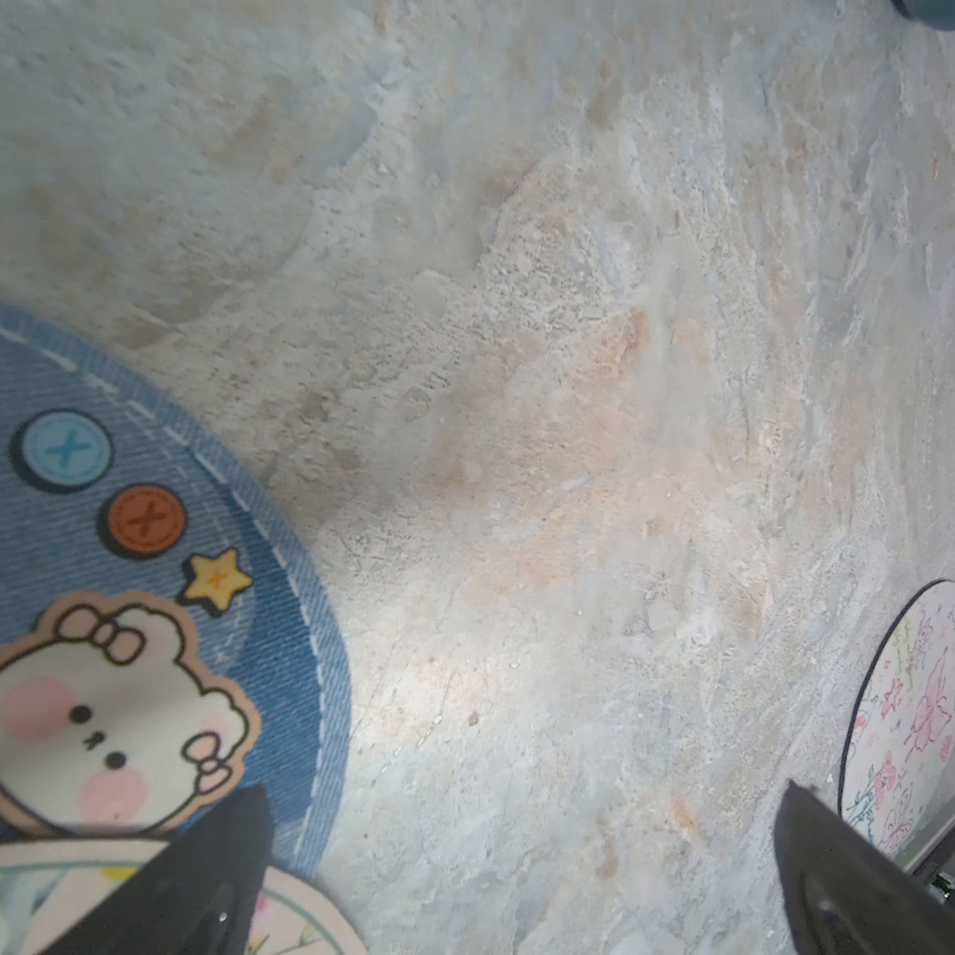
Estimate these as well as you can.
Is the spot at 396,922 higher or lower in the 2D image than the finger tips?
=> lower
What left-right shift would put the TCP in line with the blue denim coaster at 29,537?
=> left by 3.6 in
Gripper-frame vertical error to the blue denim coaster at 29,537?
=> up by 1.5 in
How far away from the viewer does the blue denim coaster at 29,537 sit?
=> 3.8 in
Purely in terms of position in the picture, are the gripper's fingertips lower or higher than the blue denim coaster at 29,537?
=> lower
